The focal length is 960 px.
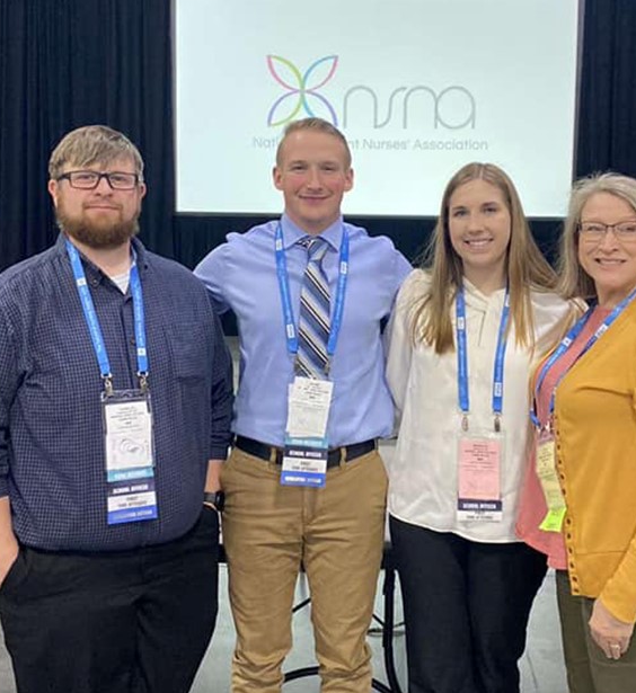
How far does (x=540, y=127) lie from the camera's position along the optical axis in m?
8.60

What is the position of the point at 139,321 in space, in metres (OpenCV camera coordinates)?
(-0.31, -0.04, 1.68)

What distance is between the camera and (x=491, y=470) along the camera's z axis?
1670 mm

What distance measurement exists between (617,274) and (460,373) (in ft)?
1.10

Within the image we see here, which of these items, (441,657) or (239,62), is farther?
(239,62)

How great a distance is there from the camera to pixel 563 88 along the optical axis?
854 centimetres

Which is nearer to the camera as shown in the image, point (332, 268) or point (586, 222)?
point (586, 222)

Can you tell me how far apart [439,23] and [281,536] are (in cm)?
768

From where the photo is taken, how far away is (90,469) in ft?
5.29

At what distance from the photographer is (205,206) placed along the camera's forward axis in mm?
9042

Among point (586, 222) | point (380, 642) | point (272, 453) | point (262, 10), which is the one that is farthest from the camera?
point (262, 10)

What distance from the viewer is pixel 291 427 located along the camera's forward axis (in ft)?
5.86

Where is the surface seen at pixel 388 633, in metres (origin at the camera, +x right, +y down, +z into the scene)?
(0.17, 0.70, 2.30)

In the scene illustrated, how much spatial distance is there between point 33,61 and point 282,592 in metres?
9.46

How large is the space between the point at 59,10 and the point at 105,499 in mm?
9476

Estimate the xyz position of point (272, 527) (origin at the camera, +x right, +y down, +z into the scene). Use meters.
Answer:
(-0.09, 0.35, 1.82)

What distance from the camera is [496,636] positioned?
171cm

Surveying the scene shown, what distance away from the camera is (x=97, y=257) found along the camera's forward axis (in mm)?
1677

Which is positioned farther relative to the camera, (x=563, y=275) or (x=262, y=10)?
(x=262, y=10)

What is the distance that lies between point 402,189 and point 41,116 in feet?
13.4

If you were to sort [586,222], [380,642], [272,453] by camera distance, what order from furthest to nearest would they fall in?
[380,642], [272,453], [586,222]

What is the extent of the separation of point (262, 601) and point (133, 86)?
894 cm

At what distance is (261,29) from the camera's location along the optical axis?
28.9 feet
